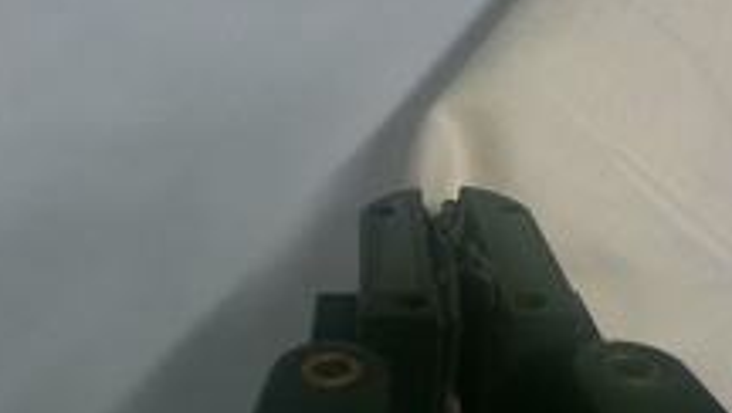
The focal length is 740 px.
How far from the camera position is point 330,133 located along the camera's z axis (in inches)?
5.70

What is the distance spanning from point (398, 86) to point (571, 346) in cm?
8.5

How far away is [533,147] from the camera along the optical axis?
0.494 ft

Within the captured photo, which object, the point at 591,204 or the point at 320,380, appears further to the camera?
the point at 591,204

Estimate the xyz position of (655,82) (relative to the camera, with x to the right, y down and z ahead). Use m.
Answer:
(0.065, -0.028, 0.165)

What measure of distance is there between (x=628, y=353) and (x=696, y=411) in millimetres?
10

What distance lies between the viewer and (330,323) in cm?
9.2

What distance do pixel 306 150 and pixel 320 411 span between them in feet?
0.264

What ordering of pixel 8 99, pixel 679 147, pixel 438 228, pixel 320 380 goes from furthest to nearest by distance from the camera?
pixel 679 147 → pixel 8 99 → pixel 438 228 → pixel 320 380

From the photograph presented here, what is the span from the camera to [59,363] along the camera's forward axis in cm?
11.9

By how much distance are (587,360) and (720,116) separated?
0.112 m

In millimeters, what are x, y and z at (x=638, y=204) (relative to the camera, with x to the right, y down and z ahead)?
(56, 0, 149)

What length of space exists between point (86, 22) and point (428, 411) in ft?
0.357

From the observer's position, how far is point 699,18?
175mm

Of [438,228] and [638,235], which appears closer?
[438,228]

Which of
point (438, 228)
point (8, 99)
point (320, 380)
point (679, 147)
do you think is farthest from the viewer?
point (679, 147)

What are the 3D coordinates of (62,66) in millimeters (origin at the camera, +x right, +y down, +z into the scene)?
(-58, -27, 143)

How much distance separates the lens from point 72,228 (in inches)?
5.09

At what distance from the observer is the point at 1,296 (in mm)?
122

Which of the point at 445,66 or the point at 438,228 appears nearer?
the point at 438,228

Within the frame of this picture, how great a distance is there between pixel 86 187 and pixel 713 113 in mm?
133

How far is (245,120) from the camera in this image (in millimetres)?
144

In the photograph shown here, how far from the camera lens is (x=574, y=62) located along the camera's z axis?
16.3 cm
